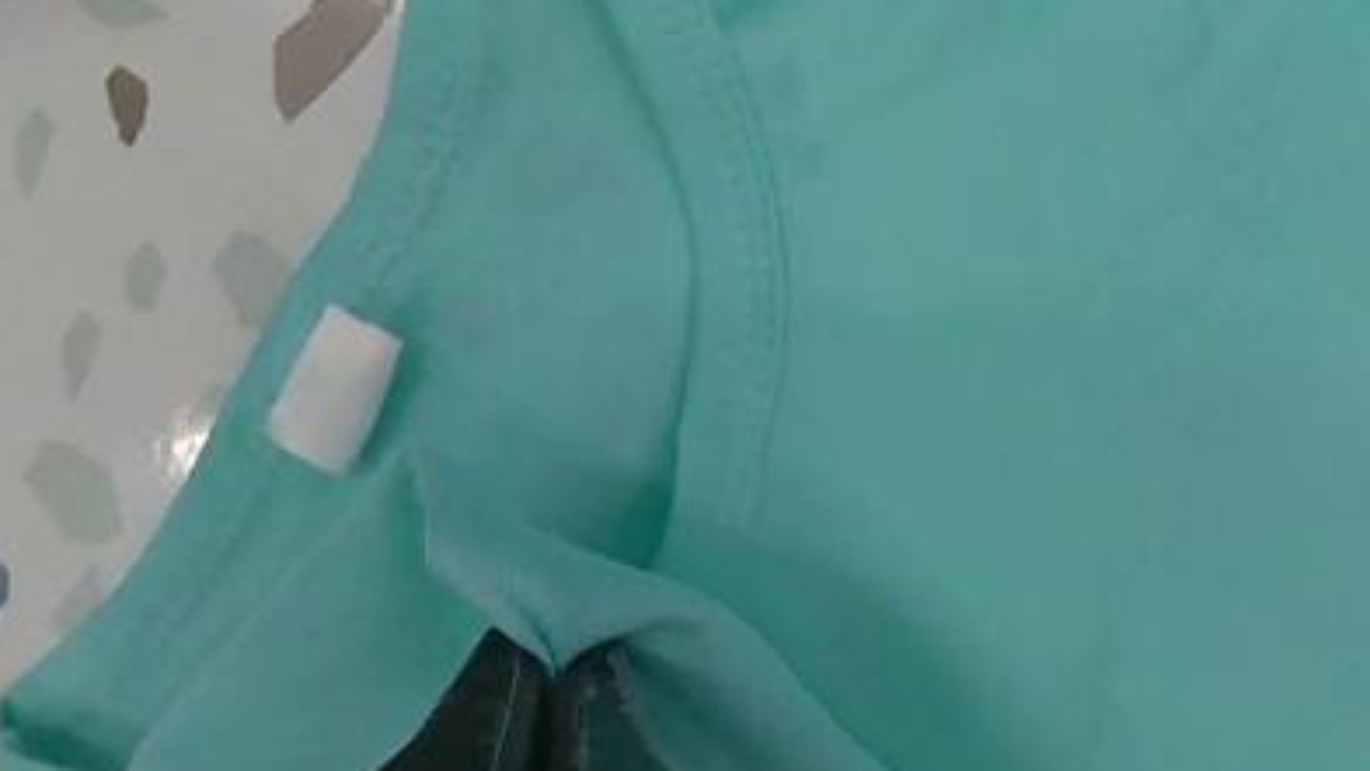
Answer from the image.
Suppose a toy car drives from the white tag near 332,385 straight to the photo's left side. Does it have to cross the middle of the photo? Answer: no
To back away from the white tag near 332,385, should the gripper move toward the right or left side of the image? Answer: right
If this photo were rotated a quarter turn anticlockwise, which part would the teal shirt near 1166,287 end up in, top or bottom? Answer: top
